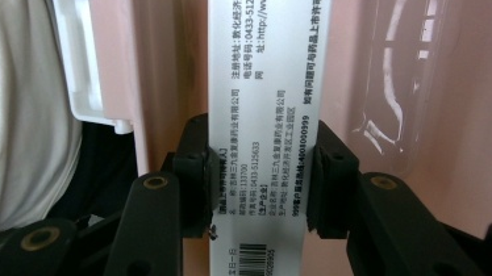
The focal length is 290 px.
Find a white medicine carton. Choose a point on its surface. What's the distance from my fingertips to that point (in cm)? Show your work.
Where the fingertips would meet: at (249, 134), depth ≈ 11.2 cm
White medicine carton: at (265, 79), depth ≈ 7.8 cm
Ahead = object depth - fingertip depth = 7.8 - 11.2 = -3.4 cm
Right of the fingertips ≈ 0.1 cm
Down from the fingertips ≈ -1.7 cm
Distance = √(ahead² + right² + down²) = √((-3.4)² + 0.1² + (-1.7)²) = 3.8 cm
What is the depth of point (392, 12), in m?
0.178
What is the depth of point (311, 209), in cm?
8.4
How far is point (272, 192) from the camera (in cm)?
8.7
